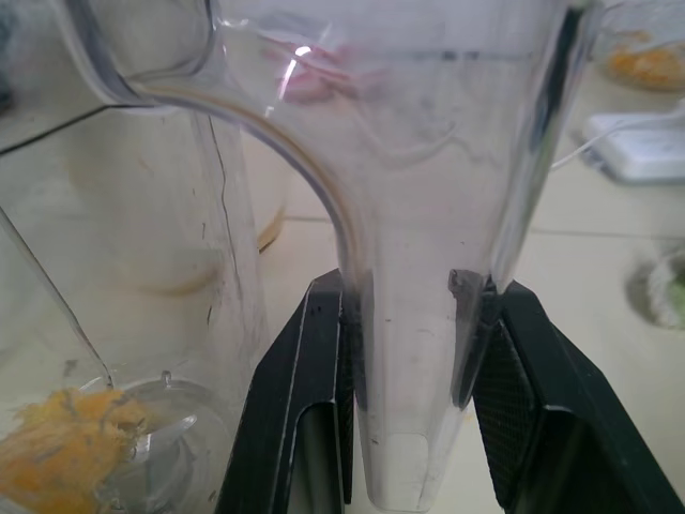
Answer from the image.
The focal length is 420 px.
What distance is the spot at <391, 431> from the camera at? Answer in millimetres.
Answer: Relative to the camera, the spot at <391, 431> sits at a depth of 83 millimetres.
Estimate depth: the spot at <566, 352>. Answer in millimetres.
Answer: Seen from the camera, the spot at <566, 352> lies at a depth of 63 millimetres.
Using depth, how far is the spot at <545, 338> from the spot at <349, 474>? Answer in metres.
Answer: The Euclidean distance from the spot at <545, 338> to the spot at <349, 474> measures 0.039 metres.
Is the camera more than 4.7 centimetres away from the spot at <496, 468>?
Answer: Yep
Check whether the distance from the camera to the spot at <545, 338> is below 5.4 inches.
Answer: Yep
